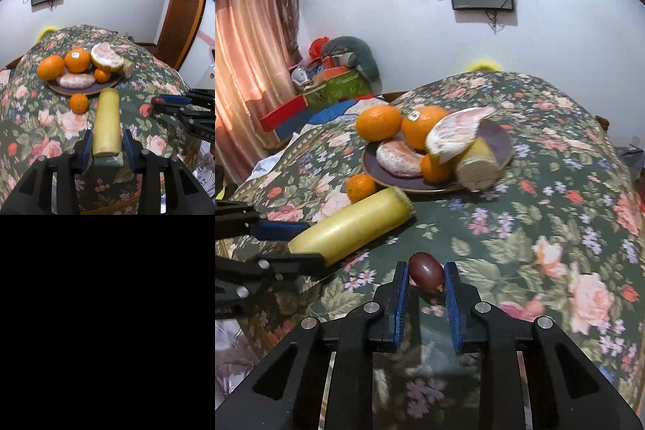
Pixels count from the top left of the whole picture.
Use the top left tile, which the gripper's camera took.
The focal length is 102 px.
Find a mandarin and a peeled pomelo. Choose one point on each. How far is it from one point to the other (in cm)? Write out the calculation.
Mandarin: at (79, 103), depth ≈ 15.9 cm
Peeled pomelo: at (107, 57), depth ≈ 18.4 cm
Gap across the image ≈ 10.2 cm
Depth gap = 18.4 - 15.9 = 2.5 cm
Straight-line distance = sqrt(gap across the image^2 + depth gap^2) = sqrt(10.2^2 + 2.5^2) = 10.5 cm
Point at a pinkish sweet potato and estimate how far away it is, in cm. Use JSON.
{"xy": [75, 81], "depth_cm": 18.8}
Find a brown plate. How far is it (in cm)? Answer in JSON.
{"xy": [82, 90], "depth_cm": 19.9}
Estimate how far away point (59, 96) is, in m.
0.19
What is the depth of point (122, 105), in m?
0.18
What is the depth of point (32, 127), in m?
0.14
